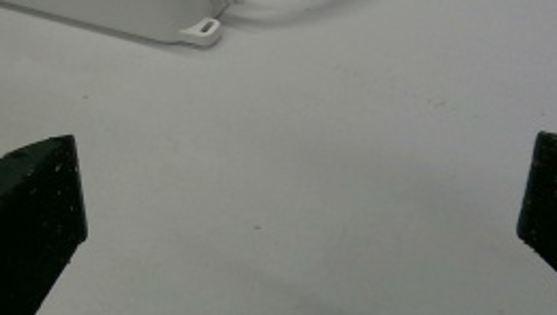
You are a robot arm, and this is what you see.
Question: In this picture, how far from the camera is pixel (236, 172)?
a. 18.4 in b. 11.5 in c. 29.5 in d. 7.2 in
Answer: d

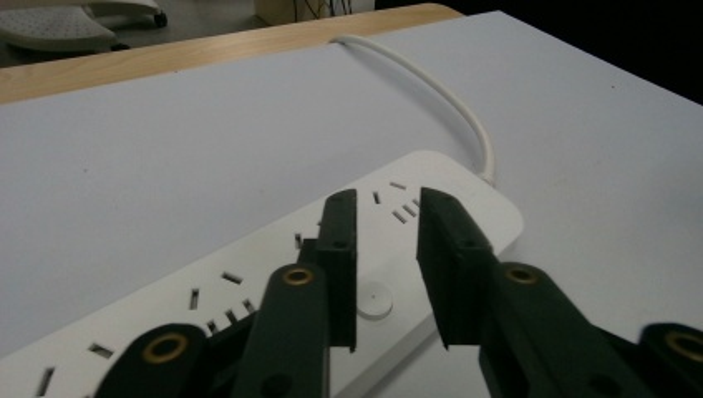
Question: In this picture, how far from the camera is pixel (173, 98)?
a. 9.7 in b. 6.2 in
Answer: a

